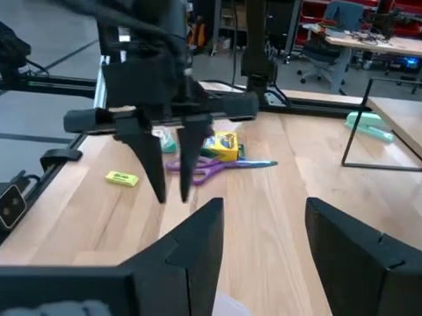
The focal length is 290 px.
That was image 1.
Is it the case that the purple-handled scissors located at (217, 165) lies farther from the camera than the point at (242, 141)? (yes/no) no
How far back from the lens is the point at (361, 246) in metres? 0.06 meters
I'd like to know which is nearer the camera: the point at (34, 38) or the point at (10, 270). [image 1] the point at (10, 270)
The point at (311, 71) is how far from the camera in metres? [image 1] 3.60 meters
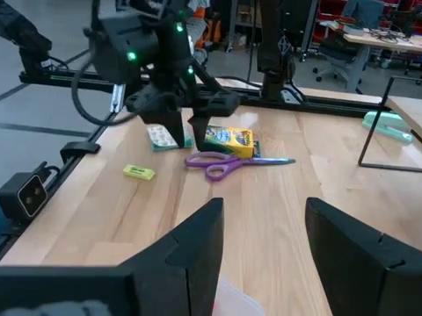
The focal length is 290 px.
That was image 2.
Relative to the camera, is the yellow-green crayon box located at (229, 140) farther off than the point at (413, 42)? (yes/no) no
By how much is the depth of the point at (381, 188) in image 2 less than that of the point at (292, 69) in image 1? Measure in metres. 3.24 meters
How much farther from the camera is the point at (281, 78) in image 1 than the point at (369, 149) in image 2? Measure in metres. 2.83 meters
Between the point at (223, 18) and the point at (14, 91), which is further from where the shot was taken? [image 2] the point at (223, 18)
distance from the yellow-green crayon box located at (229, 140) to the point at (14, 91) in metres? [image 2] 2.76 meters
